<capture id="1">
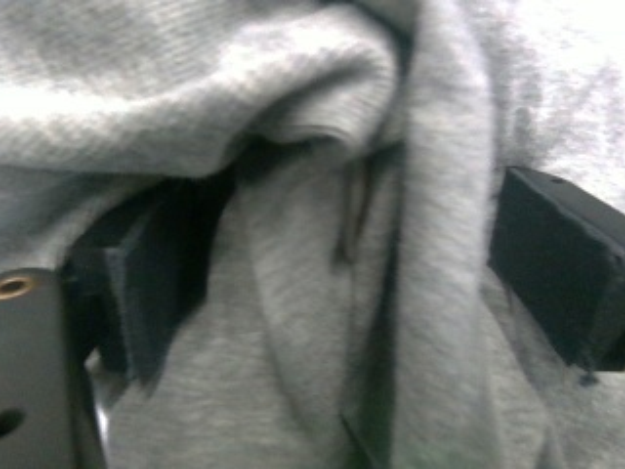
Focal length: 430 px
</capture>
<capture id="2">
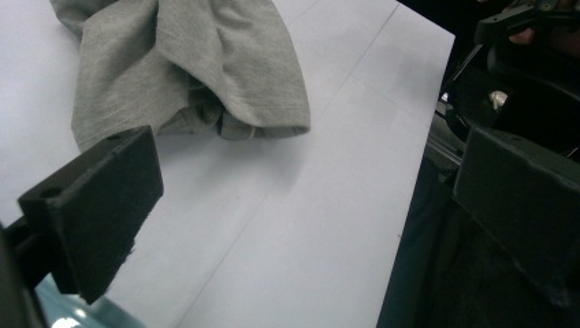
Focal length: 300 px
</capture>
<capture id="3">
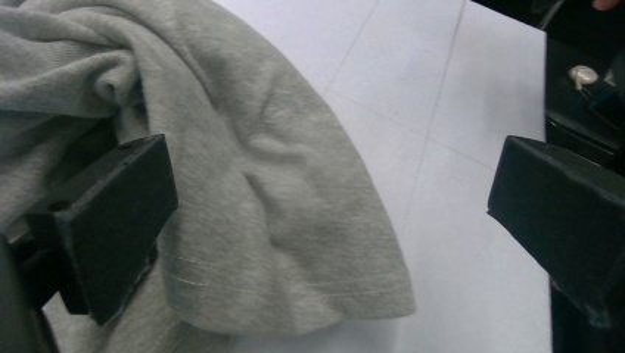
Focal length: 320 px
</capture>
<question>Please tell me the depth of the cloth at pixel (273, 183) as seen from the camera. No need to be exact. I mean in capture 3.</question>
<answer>approximately 15 centimeters</answer>
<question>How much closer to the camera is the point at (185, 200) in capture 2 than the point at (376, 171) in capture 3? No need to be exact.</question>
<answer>4 centimeters</answer>
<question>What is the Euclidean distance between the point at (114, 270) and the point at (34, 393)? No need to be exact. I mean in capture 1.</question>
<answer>approximately 2 centimeters</answer>
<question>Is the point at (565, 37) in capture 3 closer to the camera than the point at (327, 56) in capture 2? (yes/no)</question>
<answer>no</answer>
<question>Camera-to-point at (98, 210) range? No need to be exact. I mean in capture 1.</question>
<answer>approximately 7 centimeters</answer>
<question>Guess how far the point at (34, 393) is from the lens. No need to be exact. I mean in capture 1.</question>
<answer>approximately 5 centimeters</answer>
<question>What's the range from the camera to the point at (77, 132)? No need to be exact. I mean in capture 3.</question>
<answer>approximately 13 centimeters</answer>
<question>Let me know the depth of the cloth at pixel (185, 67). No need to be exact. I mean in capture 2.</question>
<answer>approximately 16 centimeters</answer>
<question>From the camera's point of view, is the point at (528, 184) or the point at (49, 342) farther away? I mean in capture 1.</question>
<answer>the point at (528, 184)</answer>
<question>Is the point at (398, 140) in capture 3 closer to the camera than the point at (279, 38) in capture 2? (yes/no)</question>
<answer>no</answer>
